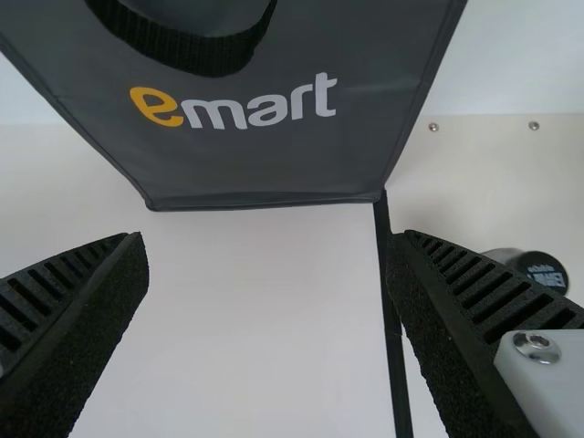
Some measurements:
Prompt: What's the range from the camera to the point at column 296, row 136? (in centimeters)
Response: About 30.4 centimeters.

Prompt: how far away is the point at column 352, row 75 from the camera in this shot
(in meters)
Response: Somewhere near 0.245 meters.

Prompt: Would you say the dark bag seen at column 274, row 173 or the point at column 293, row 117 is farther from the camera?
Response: The dark bag seen at column 274, row 173 is farther.

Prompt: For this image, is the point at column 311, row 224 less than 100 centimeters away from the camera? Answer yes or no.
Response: yes

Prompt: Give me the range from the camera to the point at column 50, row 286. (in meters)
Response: Approximately 0.084 meters.

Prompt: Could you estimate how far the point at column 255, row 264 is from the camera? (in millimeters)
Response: Roughly 429 millimeters.

